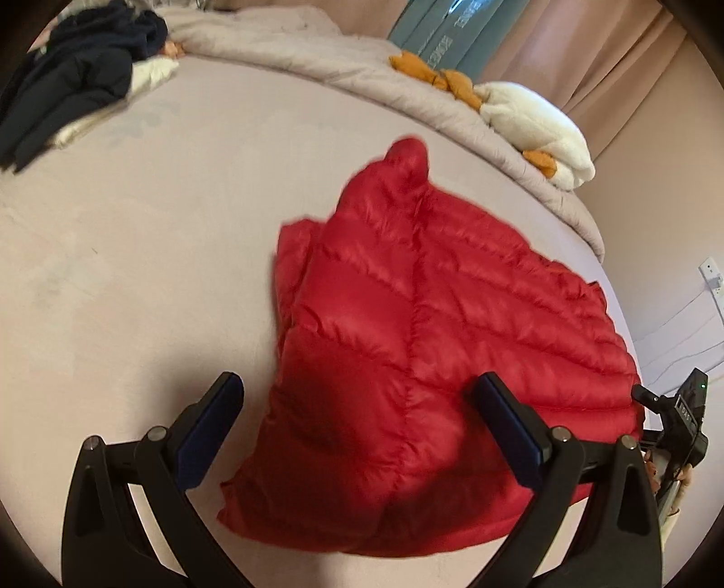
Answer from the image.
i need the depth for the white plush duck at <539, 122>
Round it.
About 56 cm.
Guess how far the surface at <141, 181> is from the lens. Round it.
About 17 cm.
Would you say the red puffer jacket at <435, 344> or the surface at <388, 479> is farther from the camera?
The red puffer jacket at <435, 344>.
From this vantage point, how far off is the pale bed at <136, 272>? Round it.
About 14 cm.
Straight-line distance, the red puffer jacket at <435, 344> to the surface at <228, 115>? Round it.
About 37 cm.
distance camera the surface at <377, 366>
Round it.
About 9 cm.
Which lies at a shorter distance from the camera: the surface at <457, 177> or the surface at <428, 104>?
The surface at <457, 177>.
